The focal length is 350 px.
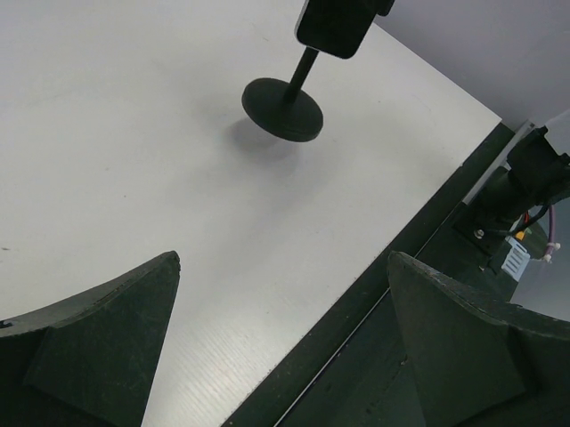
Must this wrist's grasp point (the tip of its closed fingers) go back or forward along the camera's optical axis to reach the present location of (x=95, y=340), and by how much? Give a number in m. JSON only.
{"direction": "back", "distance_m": 0.065}

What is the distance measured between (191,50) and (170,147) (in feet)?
0.704

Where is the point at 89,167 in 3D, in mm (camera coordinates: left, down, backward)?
(236, -61, -413)

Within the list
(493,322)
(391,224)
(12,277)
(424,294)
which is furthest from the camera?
(391,224)

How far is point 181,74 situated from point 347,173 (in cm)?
29.8

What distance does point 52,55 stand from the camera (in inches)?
19.18

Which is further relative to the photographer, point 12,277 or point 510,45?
point 510,45

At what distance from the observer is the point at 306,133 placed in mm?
430

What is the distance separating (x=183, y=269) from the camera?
1.245ft

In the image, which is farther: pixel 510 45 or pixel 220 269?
pixel 510 45

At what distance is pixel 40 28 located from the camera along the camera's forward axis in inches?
19.98

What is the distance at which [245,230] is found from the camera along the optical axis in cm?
42.4

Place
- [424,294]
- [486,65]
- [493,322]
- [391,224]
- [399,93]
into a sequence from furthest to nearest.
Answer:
[486,65] > [399,93] > [391,224] > [424,294] > [493,322]

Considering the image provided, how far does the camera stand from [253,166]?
478 millimetres

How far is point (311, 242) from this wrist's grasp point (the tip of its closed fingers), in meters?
0.293

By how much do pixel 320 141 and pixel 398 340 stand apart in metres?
0.303

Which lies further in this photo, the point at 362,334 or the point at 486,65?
the point at 486,65

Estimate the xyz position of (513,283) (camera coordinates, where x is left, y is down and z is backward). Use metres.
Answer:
(-0.316, 0.090, -0.484)

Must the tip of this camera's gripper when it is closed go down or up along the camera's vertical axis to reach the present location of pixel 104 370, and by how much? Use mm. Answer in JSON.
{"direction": "down", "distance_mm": 22}

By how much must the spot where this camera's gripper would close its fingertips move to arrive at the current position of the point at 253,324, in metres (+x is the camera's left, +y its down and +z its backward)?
(0.034, 0.094, -0.220)

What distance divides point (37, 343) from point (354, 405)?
1.139ft

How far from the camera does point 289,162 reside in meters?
0.499

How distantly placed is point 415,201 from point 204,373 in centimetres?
37.6

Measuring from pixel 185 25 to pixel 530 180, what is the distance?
0.588m

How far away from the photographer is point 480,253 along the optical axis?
0.497 meters

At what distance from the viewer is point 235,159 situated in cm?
47.7

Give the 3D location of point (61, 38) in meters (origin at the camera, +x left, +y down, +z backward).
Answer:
(0.332, -0.266, -0.509)
